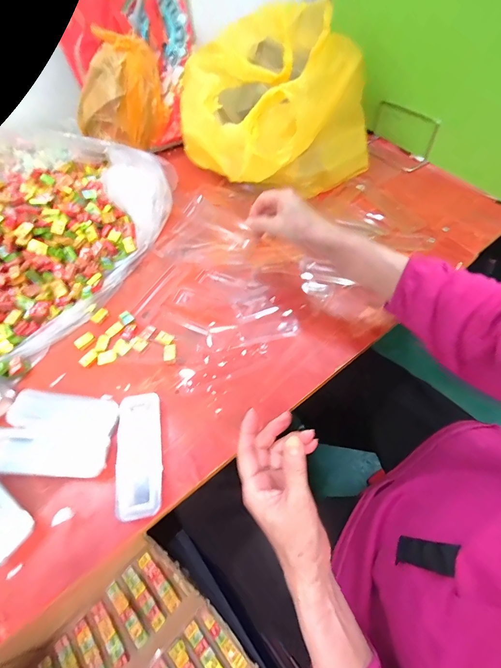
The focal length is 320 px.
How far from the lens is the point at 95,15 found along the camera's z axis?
26.52 inches

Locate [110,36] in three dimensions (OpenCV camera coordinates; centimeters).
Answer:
(-28.8, -61.1, 65.5)

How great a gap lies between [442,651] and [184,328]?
1.432 feet

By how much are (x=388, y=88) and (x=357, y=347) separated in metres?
0.573

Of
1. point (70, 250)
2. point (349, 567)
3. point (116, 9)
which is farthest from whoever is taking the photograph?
point (116, 9)

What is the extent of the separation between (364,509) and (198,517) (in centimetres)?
26.3

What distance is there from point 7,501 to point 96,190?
1.807ft

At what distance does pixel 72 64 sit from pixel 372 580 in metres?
1.111

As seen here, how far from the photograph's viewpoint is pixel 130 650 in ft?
1.993

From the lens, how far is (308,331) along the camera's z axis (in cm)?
47.6

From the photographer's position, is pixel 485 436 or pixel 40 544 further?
pixel 485 436

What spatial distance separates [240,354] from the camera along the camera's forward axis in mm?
461

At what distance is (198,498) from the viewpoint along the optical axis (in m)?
0.540

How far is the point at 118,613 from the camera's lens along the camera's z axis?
63.9 centimetres

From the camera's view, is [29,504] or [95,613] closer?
[29,504]

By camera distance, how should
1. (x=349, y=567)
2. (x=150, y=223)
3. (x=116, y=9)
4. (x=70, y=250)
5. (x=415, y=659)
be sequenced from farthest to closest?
1. (x=116, y=9)
2. (x=150, y=223)
3. (x=70, y=250)
4. (x=349, y=567)
5. (x=415, y=659)

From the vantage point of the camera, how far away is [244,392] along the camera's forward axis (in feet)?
1.416

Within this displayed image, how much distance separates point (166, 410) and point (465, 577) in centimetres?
34.3

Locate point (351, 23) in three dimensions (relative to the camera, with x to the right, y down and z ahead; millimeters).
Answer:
(205, -631, 649)

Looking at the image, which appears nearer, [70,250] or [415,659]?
[415,659]

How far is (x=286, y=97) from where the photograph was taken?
0.498 meters

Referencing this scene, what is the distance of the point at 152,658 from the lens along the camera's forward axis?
0.599 metres

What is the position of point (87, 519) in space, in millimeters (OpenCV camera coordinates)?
(-186, 213, 364)
